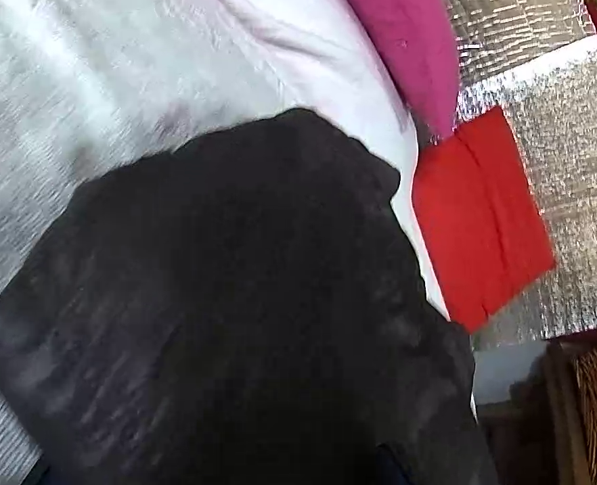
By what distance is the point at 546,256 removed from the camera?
926 millimetres

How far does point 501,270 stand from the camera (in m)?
0.851

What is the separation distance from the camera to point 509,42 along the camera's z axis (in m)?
0.797

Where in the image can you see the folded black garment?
(224, 310)

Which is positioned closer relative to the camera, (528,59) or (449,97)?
(449,97)

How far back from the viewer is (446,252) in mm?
769

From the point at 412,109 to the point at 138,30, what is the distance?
1.317 feet

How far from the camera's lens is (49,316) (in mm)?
88

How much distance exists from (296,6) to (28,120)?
1.292ft

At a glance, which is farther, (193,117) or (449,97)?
(449,97)

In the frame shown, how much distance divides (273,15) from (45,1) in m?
0.311

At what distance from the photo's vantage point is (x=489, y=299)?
84.5cm

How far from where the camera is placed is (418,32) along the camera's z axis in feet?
1.448

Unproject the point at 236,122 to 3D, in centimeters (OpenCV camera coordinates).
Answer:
(-3.5, -7.5, 24.9)

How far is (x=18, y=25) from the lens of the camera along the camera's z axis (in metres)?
0.131

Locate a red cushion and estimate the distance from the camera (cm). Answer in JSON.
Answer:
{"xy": [478, 222], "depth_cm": 81.1}

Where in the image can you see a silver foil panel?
[570,174]

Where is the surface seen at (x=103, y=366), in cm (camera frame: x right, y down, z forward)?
(-4.7, 2.9, 9.0)

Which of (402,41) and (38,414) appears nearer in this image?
(38,414)

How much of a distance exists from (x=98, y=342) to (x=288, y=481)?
65mm
